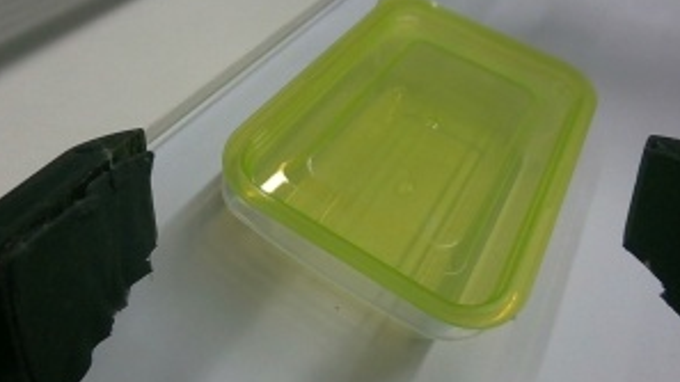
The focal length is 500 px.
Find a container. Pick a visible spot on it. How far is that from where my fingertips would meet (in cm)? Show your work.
Where the fingertips would meet: pixel (385, 168), depth ~ 11.4 cm
Container: pixel (399, 163), depth ~ 24.3 cm
Forward = object depth - fingertip depth = 24.3 - 11.4 = 12.9 cm
Right of the fingertips ~ 1.8 cm
Down from the fingertips ~ 0.6 cm
Straight-line distance = sqrt(forward**2 + right**2 + down**2) = sqrt(12.9**2 + 1.8**2 + 0.6**2) = 13.0 cm
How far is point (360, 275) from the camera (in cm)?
16.6
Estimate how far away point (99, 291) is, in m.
0.07
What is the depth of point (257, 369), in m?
0.17
